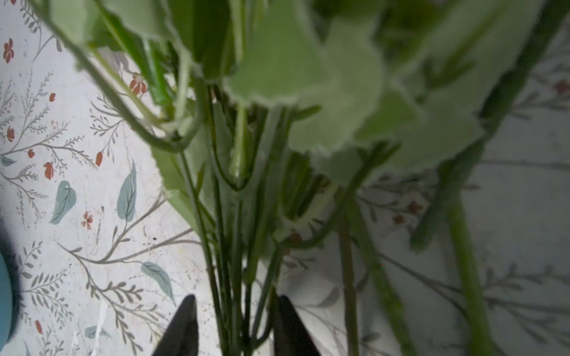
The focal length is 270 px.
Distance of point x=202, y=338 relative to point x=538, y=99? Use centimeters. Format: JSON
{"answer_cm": 15}

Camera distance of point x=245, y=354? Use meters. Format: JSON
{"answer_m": 0.09}

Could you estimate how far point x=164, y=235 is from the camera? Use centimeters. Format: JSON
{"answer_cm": 14}

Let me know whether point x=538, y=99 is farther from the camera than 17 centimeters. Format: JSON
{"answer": false}

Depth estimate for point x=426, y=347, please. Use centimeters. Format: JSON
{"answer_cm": 11}

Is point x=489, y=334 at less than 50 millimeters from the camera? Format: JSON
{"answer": false}

